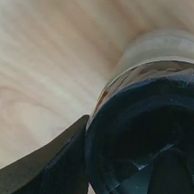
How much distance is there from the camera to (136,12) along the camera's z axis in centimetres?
21.5

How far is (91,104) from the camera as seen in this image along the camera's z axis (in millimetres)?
235

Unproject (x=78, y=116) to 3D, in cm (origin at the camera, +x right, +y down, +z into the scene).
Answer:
(-1.1, 1.3, 23.7)

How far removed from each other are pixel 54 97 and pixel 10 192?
0.502 ft

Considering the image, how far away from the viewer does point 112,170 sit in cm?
12.5

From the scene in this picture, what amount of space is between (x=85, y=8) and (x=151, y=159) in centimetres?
12.0

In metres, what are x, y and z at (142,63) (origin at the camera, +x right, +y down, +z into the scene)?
(0.018, -0.013, 0.140)

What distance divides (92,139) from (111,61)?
0.108 meters

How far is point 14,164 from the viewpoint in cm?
9.9

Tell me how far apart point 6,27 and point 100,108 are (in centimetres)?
11.1

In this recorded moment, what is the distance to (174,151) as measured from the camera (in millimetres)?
115

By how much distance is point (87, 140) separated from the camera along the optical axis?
0.413ft

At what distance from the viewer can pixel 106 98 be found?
12.4 centimetres

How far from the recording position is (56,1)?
0.208 metres

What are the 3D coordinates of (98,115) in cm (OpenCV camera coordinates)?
(0.1, 0.6, 12.3)

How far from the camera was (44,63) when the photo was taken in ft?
0.726

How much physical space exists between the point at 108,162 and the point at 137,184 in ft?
0.042
